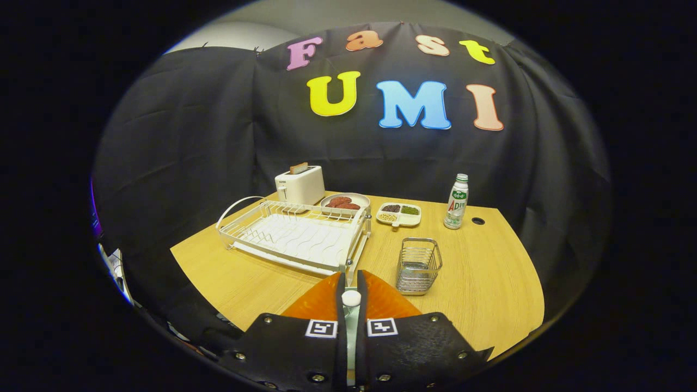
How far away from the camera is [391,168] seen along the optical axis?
0.805m

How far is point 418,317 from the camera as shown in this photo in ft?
0.219

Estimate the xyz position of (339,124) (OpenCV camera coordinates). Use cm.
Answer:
(-6.5, -42.9, 77.5)

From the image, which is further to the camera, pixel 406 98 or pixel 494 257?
pixel 406 98

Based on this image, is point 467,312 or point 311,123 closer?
point 467,312

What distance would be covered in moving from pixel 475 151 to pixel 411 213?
18.37 inches

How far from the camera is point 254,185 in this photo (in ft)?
3.253

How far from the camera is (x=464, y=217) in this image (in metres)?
0.537

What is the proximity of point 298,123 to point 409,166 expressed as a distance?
0.613 m

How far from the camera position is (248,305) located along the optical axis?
257mm

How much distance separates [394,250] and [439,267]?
185 mm

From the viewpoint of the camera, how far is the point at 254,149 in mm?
926

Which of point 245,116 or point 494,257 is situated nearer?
point 494,257

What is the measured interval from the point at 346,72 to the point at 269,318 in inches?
38.49

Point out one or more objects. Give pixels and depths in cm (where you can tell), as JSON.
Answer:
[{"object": "dish rack", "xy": [297, 235], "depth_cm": 48.7}, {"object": "orange plate", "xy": [381, 302], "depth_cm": 9.2}, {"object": "wire basket", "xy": [418, 265]}, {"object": "spoon", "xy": [350, 321]}, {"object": "desk", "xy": [490, 283], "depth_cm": 26.1}]

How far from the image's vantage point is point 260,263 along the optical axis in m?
0.377

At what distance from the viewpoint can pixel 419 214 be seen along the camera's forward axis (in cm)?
57.0

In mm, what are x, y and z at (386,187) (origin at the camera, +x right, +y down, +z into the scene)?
(161, -91, 853)
